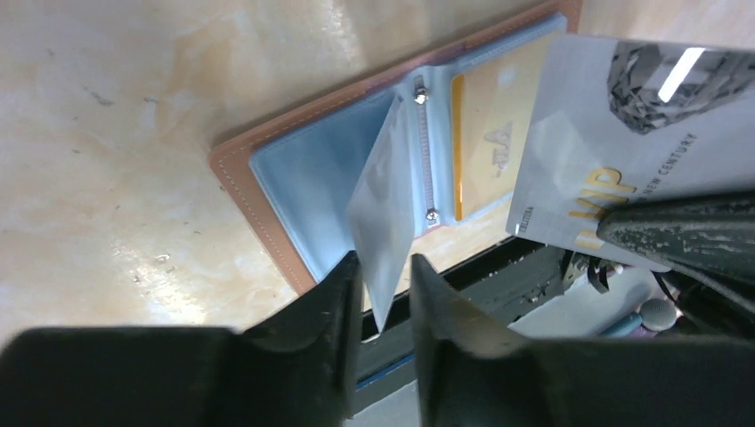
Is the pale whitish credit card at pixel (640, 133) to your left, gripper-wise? no
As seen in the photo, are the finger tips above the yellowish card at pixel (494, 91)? no
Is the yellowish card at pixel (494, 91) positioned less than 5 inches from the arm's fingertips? yes
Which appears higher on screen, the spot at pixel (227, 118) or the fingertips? the spot at pixel (227, 118)
